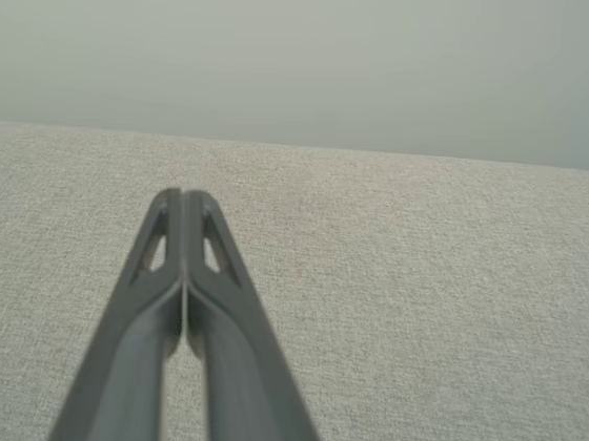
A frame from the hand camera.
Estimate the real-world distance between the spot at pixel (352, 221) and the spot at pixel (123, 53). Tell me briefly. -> Roughly 40.3cm.
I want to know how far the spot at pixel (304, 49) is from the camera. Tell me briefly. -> Roughly 60.6cm from the viewpoint.
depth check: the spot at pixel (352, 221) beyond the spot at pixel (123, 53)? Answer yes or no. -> No.
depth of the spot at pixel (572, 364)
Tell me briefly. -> 30.2cm from the camera.
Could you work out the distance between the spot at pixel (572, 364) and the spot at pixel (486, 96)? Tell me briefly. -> Around 41.4cm.
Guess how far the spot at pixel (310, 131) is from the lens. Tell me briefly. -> That's 67.5cm.
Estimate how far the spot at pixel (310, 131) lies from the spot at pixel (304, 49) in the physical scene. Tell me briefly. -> approx 11.1cm
